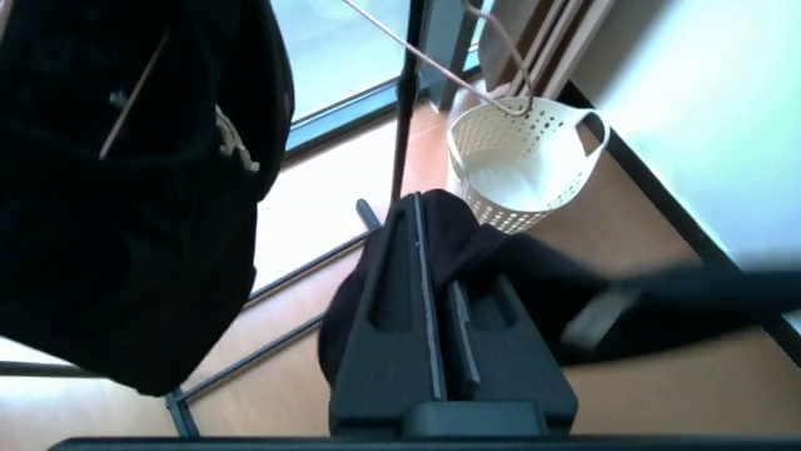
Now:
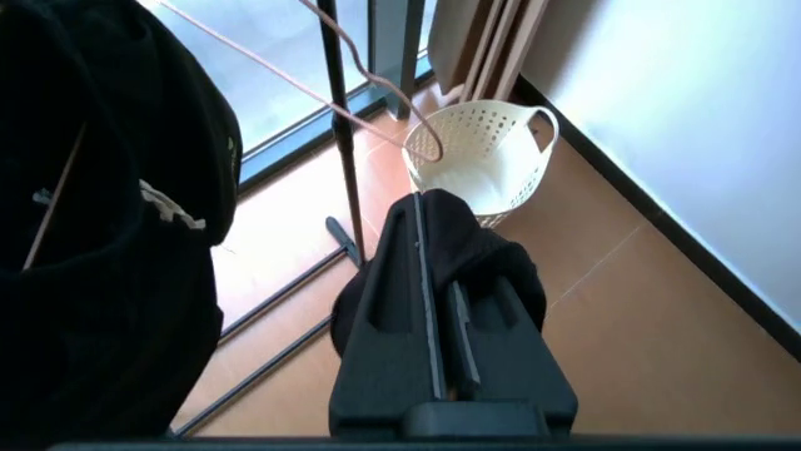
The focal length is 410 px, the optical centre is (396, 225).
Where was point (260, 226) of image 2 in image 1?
[291, 200]
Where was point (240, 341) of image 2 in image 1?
[261, 310]
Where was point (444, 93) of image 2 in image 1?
[489, 90]
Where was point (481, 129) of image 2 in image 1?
[525, 128]
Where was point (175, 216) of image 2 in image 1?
[235, 150]
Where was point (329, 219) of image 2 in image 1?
[360, 201]
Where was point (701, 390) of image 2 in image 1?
[728, 423]
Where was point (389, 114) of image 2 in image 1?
[431, 105]
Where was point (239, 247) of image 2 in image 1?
[271, 219]
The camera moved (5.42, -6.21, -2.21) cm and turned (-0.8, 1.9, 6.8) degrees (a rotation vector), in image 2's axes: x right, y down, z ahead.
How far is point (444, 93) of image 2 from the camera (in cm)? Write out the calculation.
Match in image 1: (489, 90)
Lens distortion: small
Without the rotation = (489, 90) rotated by (0.8, -1.9, -6.8) degrees = (458, 75)
Shift in y = 75 − 93 = -18 px
Pixels from centre = 75 − 225 = -150 px
Depth = (focal length × move down − pixels from centre × move ahead) ÷ shift = (410 × (-6.21) − (-150) × (-2.21)) ÷ (-18) = (-2546.1 − 331.5) ÷ (-18) = -2877.6 ÷ (-18) = 159.9 cm
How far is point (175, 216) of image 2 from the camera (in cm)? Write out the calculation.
Match in image 1: (235, 150)
Lens distortion: small
Without the rotation = (235, 150) rotated by (0.8, -1.9, -6.8) degrees = (210, 164)
Shift in y = 164 − 216 = -52 px
Pixels from centre = 164 − 225 = -61 px
Depth = (focal length × move down − pixels from centre × move ahead) ÷ shift = (410 × (-6.21) − (-61) × (-2.21)) ÷ (-52) = (-2546.1 − 134.81) ÷ (-52) = -2680.91 ÷ (-52) = 51.6 cm
